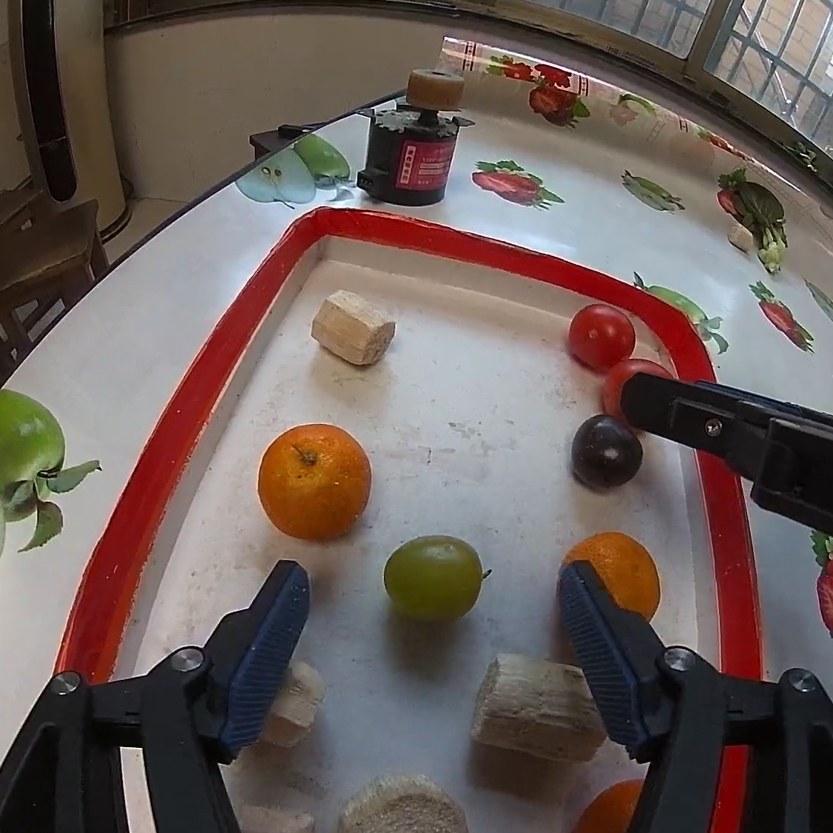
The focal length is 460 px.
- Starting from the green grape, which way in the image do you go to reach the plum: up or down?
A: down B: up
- B
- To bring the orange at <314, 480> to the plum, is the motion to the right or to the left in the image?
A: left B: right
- B
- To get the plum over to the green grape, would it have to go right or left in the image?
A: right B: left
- B
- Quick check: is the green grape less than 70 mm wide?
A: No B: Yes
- B
